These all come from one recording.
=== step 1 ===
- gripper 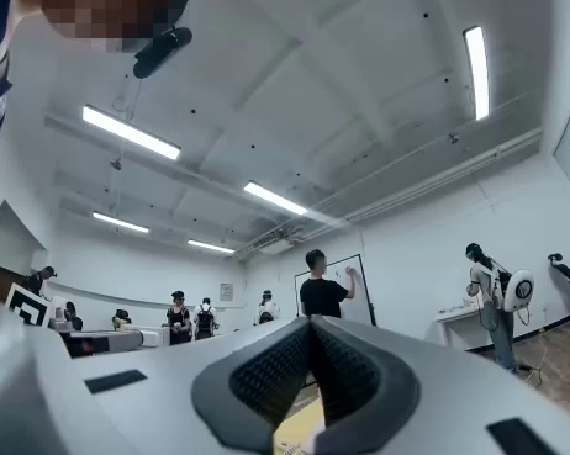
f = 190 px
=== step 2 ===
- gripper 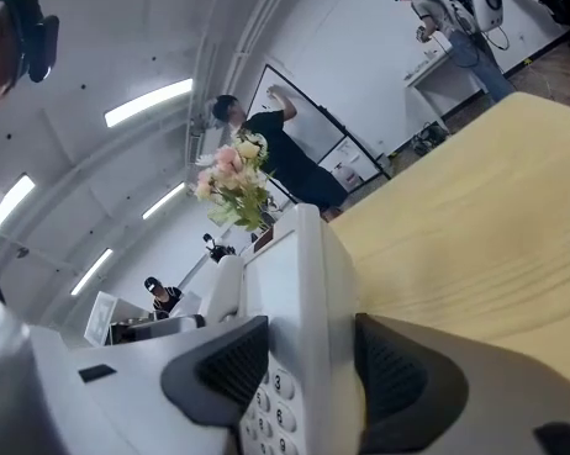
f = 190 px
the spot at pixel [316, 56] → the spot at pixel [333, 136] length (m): 1.97
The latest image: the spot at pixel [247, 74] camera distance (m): 3.00
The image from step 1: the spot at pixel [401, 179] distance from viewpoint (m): 3.34
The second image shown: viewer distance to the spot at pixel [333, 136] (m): 1.48
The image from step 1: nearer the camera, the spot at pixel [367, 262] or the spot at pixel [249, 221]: spot at pixel [367, 262]
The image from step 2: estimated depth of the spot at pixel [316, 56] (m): 2.22
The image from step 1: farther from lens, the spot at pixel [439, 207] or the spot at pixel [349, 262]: spot at pixel [439, 207]
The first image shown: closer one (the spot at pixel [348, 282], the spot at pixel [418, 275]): spot at pixel [348, 282]
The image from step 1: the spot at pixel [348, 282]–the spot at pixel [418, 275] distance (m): 1.78
